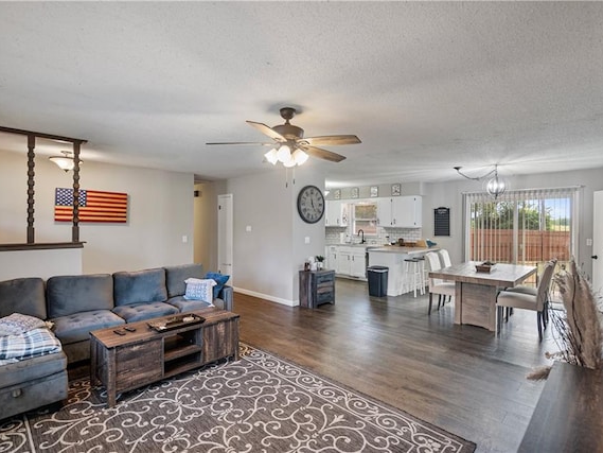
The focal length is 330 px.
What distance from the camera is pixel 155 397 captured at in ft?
9.03

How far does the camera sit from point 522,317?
494 centimetres

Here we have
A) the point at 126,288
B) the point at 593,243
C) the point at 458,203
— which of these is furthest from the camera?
the point at 458,203

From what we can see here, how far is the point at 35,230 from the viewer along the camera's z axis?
16.4 feet

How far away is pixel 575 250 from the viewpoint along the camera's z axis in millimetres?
5776

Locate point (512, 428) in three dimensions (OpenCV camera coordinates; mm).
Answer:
(1473, 1404, 2247)

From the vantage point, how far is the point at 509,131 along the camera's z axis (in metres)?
3.37

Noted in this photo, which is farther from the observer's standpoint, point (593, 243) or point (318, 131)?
point (593, 243)

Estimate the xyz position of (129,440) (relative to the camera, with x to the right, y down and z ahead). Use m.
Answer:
(-1.13, 1.41, 2.22)

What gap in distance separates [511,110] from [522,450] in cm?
279

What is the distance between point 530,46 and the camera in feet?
5.85

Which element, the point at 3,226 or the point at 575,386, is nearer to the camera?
the point at 575,386

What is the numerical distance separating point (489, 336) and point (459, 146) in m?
2.42

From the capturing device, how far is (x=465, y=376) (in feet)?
9.91

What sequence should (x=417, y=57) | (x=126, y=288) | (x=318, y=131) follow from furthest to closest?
(x=126, y=288) → (x=318, y=131) → (x=417, y=57)

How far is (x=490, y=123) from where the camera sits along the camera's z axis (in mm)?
3144

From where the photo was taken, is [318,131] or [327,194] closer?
[318,131]

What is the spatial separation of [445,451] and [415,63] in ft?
7.99

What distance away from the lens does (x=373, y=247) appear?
763cm

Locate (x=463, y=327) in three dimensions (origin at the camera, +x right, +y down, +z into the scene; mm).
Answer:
(2241, 1388, 4468)

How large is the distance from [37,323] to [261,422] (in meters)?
2.28

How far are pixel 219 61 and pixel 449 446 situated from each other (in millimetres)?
2825

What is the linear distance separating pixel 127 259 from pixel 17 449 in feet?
12.9
